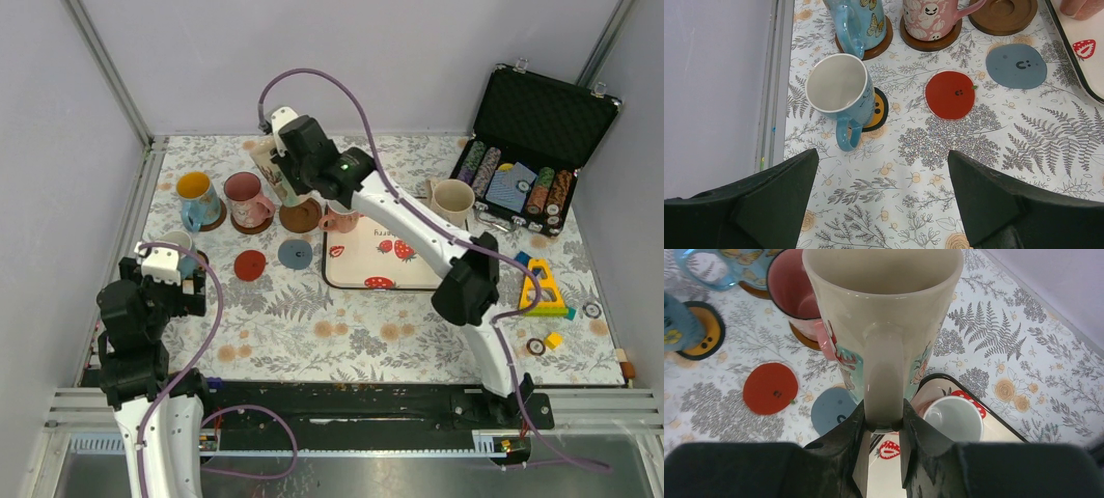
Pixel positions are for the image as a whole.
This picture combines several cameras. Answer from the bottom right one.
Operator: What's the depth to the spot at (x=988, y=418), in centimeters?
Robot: 38.5 centimeters.
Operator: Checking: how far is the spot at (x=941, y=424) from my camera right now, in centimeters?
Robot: That's 37.2 centimeters.
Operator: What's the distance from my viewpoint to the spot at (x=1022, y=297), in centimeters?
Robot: 42.1 centimeters from the camera.
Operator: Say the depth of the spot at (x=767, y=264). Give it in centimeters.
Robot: That's 28.8 centimeters.
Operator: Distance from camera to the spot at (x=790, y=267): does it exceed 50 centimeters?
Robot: no
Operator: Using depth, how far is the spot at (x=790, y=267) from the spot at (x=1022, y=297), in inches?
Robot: ~16.0 inches
